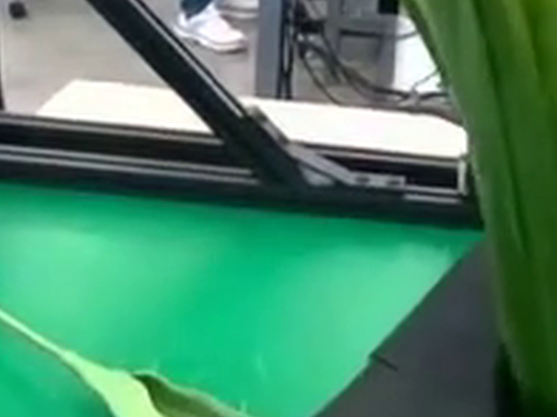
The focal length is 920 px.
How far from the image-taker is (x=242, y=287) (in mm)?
520

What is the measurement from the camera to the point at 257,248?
1.831ft

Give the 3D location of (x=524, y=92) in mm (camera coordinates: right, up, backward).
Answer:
(20, 10, -73)

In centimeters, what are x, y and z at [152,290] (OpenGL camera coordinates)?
(-6.4, -4.3, -51.5)

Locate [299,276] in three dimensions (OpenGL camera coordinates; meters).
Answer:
(0.014, -0.038, -0.533)

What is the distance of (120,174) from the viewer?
0.61 meters

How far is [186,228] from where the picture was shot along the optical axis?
57.7 centimetres

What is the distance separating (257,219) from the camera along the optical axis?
59.0 cm

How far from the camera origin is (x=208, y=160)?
62.4 centimetres

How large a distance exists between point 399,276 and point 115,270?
15.8cm

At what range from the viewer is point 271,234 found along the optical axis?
0.58 meters

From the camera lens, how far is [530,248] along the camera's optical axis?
7.7cm

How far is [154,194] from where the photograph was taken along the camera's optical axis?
0.61 metres

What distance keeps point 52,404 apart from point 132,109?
33.8 cm
